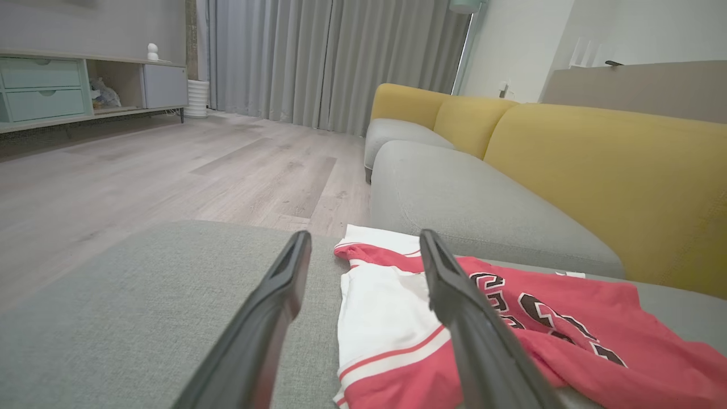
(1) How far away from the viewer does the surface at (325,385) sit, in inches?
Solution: 7.8 in
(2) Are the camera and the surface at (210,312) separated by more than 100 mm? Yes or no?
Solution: Yes
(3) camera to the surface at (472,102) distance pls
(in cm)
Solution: 190.1 cm
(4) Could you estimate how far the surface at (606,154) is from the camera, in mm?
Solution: 787 mm
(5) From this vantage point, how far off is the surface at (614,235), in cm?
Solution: 70.5 cm
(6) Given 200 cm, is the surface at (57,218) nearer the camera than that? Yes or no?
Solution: Yes
